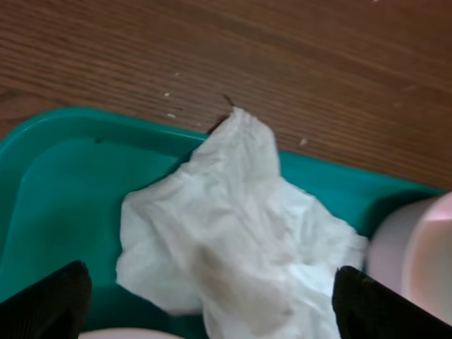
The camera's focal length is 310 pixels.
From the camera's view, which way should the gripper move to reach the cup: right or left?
right
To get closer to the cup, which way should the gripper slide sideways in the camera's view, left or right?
right
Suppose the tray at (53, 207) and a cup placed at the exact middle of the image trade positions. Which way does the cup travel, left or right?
left
